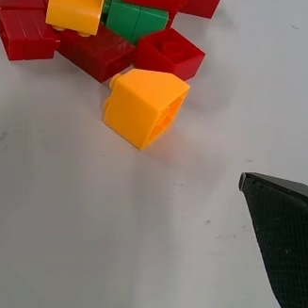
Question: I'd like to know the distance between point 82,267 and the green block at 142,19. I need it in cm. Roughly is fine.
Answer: Roughly 16 cm.

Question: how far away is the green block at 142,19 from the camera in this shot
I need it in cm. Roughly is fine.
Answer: Roughly 23 cm.

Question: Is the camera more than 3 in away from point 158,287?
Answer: Yes.

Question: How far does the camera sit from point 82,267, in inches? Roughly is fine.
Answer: Roughly 6 in.

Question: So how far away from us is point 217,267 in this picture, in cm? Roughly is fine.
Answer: Roughly 17 cm.

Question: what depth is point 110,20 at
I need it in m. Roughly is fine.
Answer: Roughly 0.23 m.

